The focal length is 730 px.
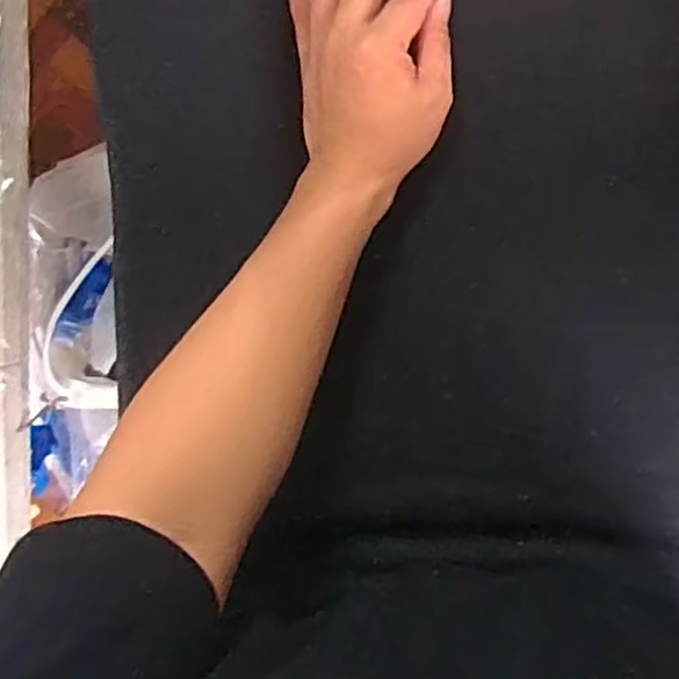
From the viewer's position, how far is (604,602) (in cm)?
45.5

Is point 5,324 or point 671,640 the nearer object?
point 671,640

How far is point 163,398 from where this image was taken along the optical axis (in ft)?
1.23

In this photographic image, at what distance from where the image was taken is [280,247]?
1.323 ft

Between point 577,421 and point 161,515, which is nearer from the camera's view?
point 161,515

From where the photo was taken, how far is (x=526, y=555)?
1.554 feet

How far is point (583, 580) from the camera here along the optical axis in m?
0.46

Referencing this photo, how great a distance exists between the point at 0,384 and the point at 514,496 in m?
0.47

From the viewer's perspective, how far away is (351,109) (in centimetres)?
39.7

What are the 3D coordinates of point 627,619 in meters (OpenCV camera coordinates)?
(0.174, 0.164, 0.448)

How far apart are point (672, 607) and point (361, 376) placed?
229 mm

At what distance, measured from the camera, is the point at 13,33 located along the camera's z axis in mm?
660

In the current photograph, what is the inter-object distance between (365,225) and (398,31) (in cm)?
11.0

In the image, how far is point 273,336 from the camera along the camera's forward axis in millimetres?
391

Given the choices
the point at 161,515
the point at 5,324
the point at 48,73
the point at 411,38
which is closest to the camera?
the point at 161,515

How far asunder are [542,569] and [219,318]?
0.838ft

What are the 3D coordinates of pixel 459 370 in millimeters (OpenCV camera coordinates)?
(81, 18, 484)

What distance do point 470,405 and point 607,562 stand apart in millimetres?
124

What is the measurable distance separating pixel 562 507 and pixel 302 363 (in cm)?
19.9

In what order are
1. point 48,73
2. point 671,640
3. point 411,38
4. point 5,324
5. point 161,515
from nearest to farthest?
point 161,515
point 411,38
point 671,640
point 5,324
point 48,73

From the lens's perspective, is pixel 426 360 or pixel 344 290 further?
pixel 426 360

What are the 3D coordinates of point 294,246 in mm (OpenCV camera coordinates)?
(-23, -52, 400)

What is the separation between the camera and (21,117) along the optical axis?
673 mm
